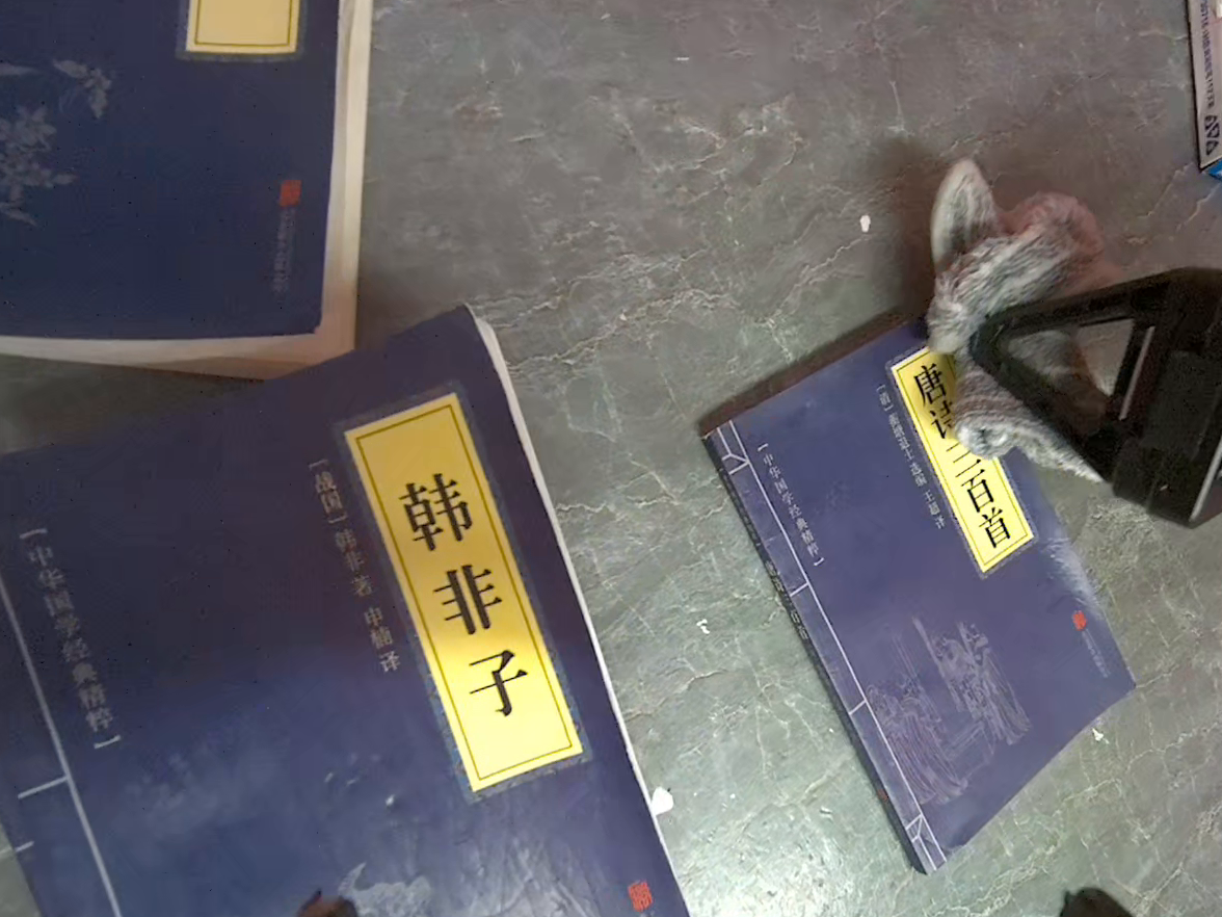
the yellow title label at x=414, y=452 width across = 1in
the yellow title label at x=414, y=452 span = 4in
